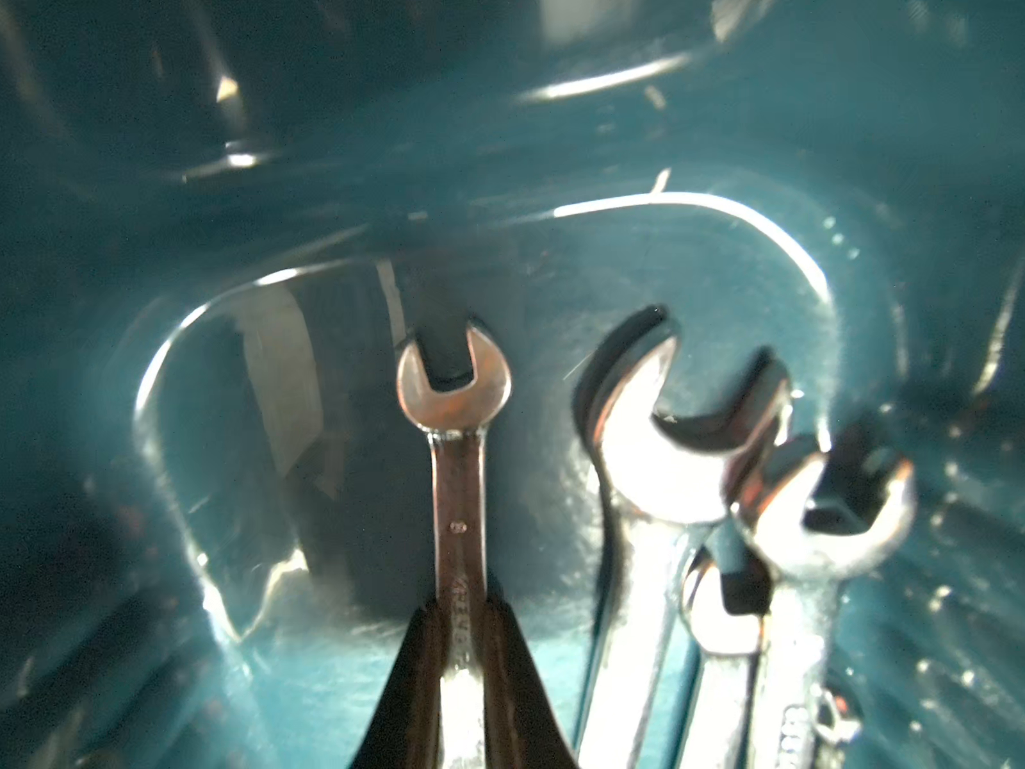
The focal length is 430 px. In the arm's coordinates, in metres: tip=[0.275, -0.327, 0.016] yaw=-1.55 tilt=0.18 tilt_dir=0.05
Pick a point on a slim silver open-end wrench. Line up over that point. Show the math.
Slim silver open-end wrench: pixel (458, 519)
Where the gripper would land: (463, 624)
Gap right in the image ≈ 0.000 m
Gap up in the image ≈ 0.027 m
Image right, in the arm's axes = (cos(yaw), sin(yaw)) = (cos(-1.55), sin(-1.55)) = (0.021, -1.000)
Image up, in the arm's axes = (-sin(yaw), cos(yaw)) = (1.000, 0.021)
Move = gap right × image right + gap up × image up = 0.000 × (0.021, -1.000) + 0.027 × (1.000, 0.021) = (0.027, 0.001) m
Goal = tip + move = (0.275, -0.327) + (0.027, 0.001) = (0.302, -0.326) m
Distance to move = √(0.027² + 0.001²) = 0.027 m
Lined up already (within 0.02 m)? 0.027 ≥ 0.02, so no
